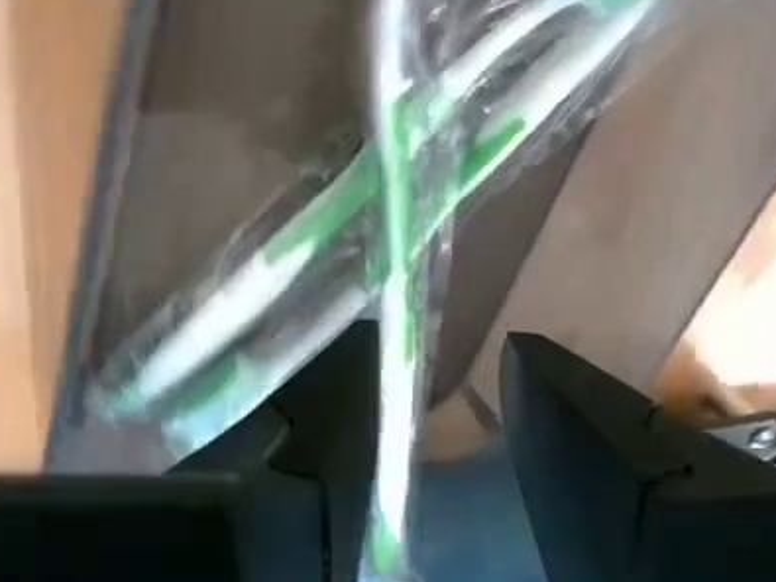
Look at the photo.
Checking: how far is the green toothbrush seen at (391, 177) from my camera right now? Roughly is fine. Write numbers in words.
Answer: Sixteen centimetres
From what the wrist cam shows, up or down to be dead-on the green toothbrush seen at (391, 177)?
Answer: Up
